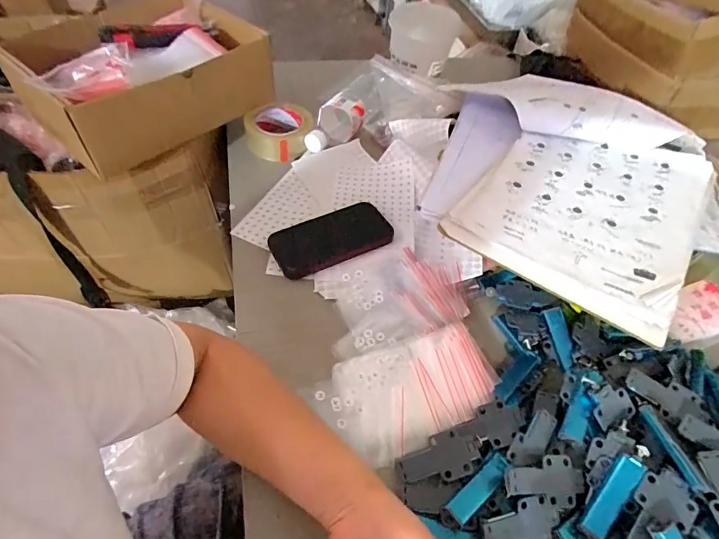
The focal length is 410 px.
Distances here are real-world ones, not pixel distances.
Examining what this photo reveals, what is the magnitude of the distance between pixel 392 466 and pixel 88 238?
0.585m

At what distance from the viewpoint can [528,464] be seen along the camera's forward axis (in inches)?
14.59

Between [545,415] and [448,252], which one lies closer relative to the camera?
[545,415]

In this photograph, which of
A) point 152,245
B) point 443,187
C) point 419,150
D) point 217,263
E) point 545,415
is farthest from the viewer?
point 217,263

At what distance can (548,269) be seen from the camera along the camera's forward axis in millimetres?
409

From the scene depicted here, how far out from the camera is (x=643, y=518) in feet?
1.138

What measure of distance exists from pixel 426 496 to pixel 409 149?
0.476 metres

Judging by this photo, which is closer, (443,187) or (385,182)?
(443,187)

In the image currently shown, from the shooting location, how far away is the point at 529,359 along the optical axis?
0.460 metres

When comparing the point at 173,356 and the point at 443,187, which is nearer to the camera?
the point at 173,356

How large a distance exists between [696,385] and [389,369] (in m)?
0.318

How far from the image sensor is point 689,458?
369mm

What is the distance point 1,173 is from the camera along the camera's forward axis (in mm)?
526

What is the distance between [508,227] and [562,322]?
134 mm

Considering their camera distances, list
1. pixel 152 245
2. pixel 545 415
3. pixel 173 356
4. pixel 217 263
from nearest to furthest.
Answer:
pixel 173 356 < pixel 545 415 < pixel 152 245 < pixel 217 263

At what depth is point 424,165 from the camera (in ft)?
2.025

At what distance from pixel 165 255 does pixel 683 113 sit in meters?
0.961

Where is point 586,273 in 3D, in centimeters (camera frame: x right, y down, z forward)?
(22.1, 0.5, 40.9)

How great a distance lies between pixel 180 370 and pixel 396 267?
30.0cm

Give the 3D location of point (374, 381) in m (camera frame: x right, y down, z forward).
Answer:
(0.015, 0.121, 0.435)

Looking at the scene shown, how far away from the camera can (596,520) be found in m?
0.355

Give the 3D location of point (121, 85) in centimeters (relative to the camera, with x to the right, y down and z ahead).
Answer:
(-30.2, -23.3, 51.1)

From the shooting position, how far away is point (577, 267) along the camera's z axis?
0.414 metres
